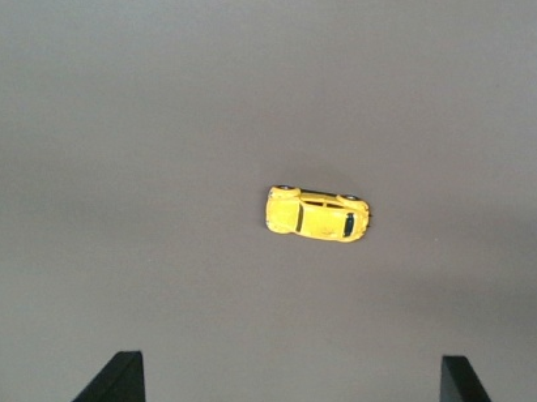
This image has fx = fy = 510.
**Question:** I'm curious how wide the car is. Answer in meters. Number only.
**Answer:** 0.04

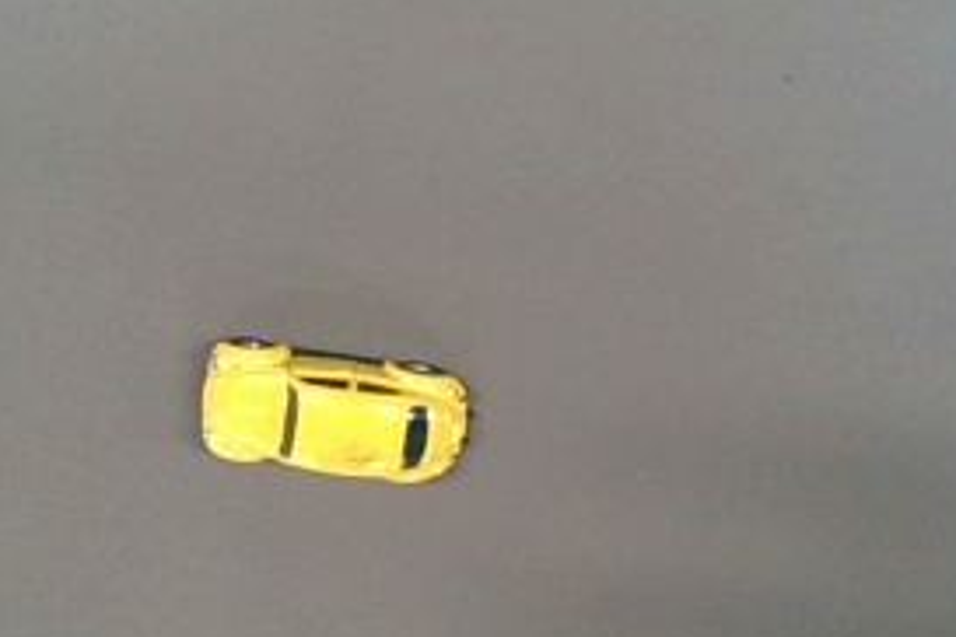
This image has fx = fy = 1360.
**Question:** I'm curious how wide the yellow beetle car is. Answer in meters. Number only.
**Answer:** 0.05

